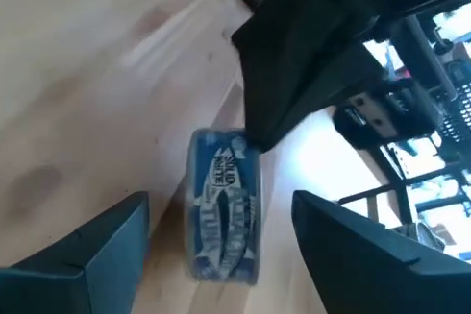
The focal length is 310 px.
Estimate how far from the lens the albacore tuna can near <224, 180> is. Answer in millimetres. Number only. 137
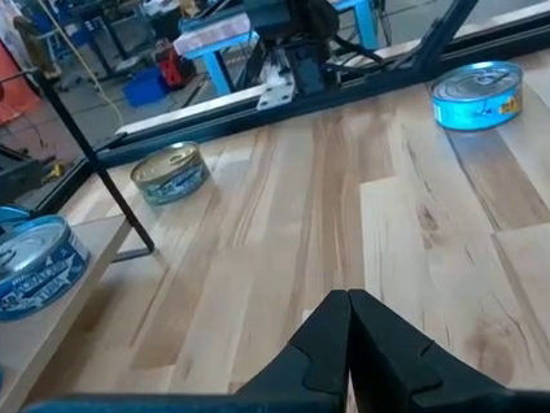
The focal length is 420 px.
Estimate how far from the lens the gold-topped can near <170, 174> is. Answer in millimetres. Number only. 469
